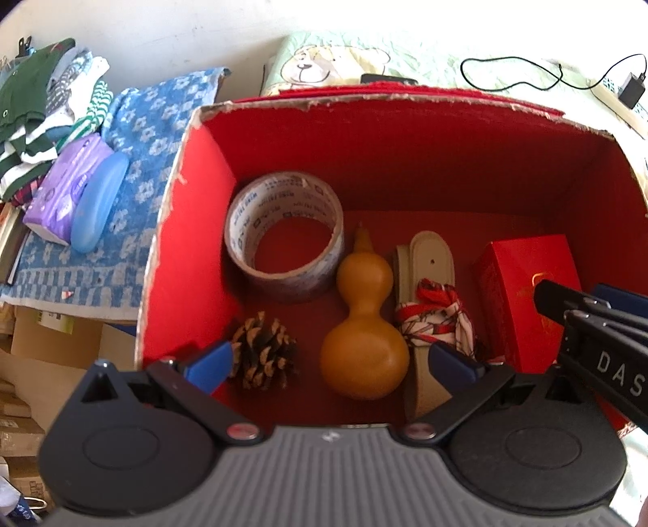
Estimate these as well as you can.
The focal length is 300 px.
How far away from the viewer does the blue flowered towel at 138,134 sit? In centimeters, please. Its depth is about 37.7 cm.
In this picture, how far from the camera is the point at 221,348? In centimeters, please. 12.0 cm or so.
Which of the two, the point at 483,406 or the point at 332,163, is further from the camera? I'd go with the point at 332,163.
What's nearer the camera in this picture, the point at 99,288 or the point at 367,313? The closer one is the point at 367,313.
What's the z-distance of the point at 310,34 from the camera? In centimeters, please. 41.3 cm from the camera.
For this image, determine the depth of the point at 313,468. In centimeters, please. Estimated at 5.0 cm.
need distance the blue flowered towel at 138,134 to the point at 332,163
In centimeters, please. About 38.7 cm, straight-line.
